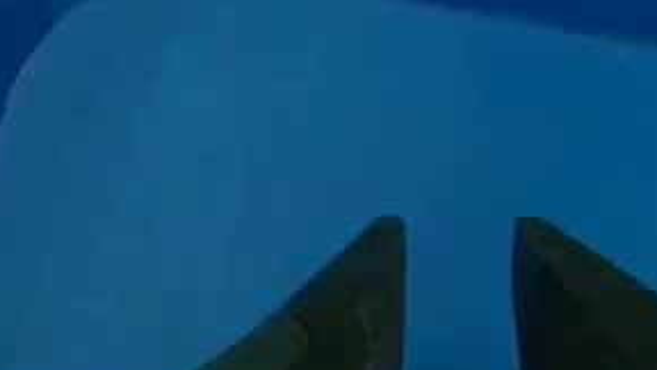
depth of point [135, 188]
Answer: 17.9 cm
depth of point [635, 190]
Answer: 17.6 cm
depth of point [635, 220]
Answer: 17.4 cm
depth of point [489, 147]
Answer: 18.0 cm
depth of point [582, 97]
Answer: 18.3 cm
